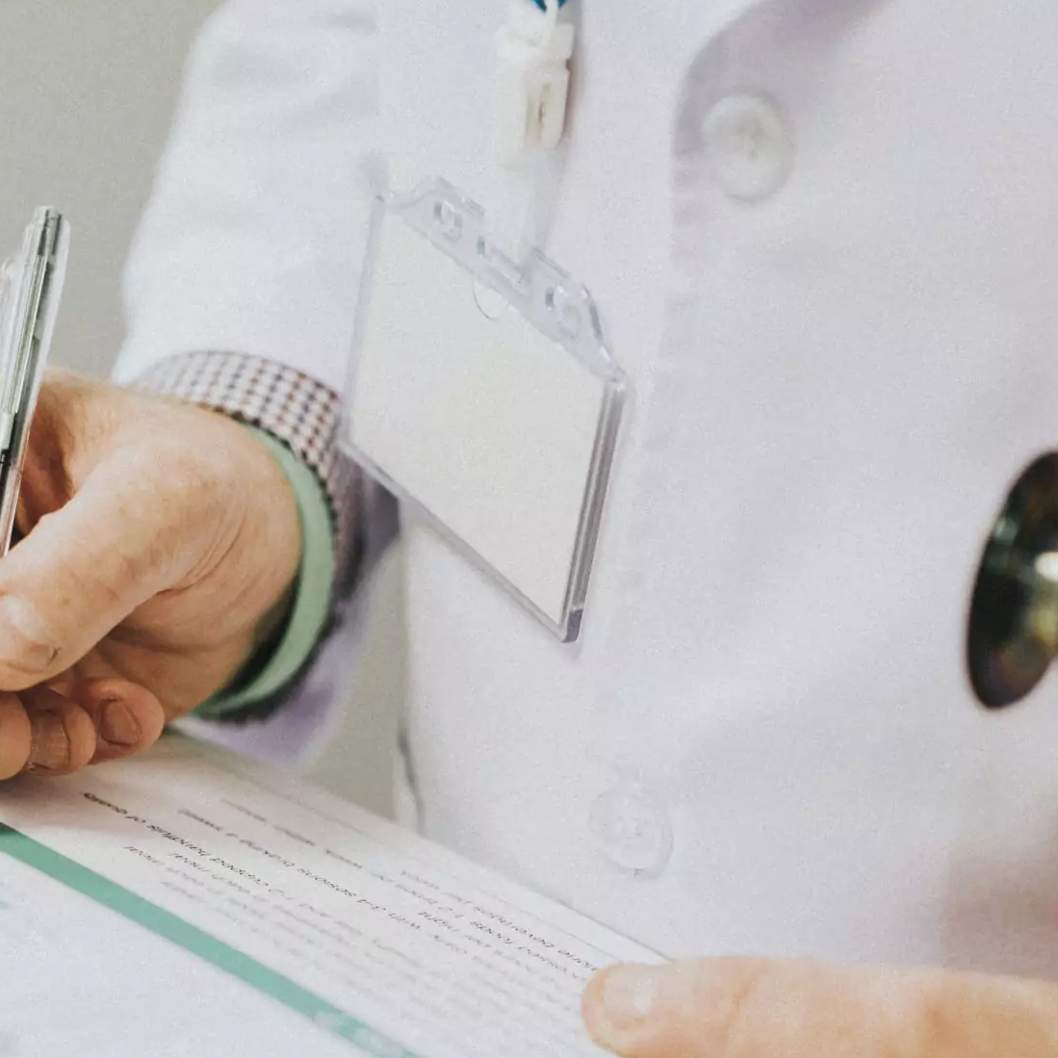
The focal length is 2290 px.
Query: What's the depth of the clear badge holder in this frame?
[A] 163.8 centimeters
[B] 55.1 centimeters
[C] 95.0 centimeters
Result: [B] 55.1 centimeters
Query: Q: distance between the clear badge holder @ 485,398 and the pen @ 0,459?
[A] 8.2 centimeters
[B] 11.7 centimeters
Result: [B] 11.7 centimeters
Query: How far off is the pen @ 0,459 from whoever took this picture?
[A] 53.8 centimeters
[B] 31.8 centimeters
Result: [A] 53.8 centimeters
